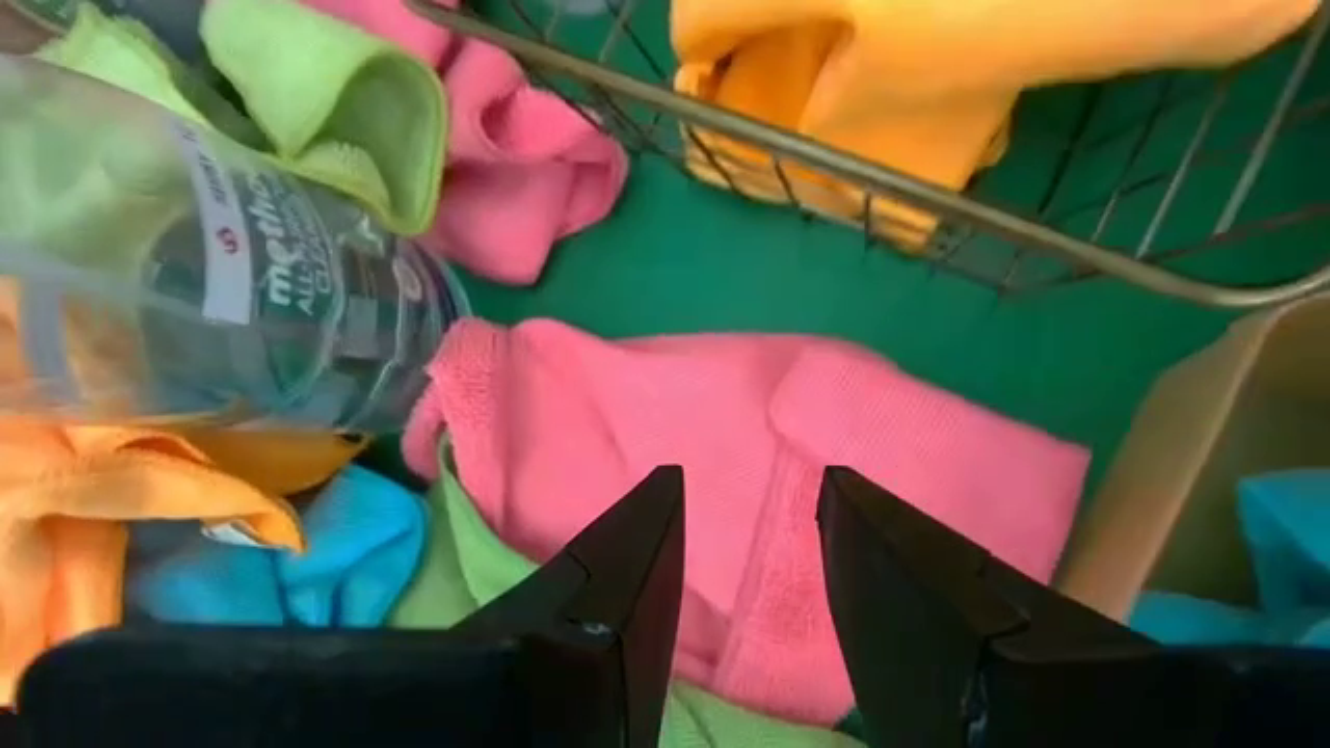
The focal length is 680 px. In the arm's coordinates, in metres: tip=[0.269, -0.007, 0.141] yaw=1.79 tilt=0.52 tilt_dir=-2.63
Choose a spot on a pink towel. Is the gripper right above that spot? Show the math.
Pink towel: at (570, 408)
Where the gripper would land: (761, 487)
Error right in the image ~ -0.069 m
Error up in the image ~ 0.029 m
Image right, in the arm's axes = (cos(yaw), sin(yaw)) = (cos(1.79), sin(1.79)) = (-0.217, 0.976)
Image up, in the arm's axes = (-sin(yaw), cos(yaw)) = (-0.976, -0.217)
Move = error right * image right + error up * image up = -0.069 * (-0.217, 0.976) + 0.029 * (-0.976, -0.217) = (-0.013, -0.074) m
Target = tip + move = (0.269, -0.007) + (-0.013, -0.074) = (0.256, -0.081) m
Distance to move = sqrt((-0.013)**2 + (-0.074)**2) = 0.075 m
Lined up (within 0.02 m)? 0.075 >= 0.02, so no
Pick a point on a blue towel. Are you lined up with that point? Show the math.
Blue towel: at (200, 580)
Where the gripper would land: (761, 487)
Error right in the image ~ -0.199 m
Error up in the image ~ -0.034 m
Image right, in the arm's axes = (cos(yaw), sin(yaw)) = (cos(1.79), sin(1.79)) = (-0.217, 0.976)
Image up, in the arm's axes = (-sin(yaw), cos(yaw)) = (-0.976, -0.217)
Move = error right * image right + error up * image up = -0.199 * (-0.217, 0.976) + (-0.034) * (-0.976, -0.217) = (0.076, -0.187) m
Target = tip + move = (0.269, -0.007) + (0.076, -0.187) = (0.345, -0.194) m
Distance to move = sqrt(0.076**2 + (-0.187)**2) = 0.202 m
Lined up (within 0.02 m)? 0.202 >= 0.02, so no
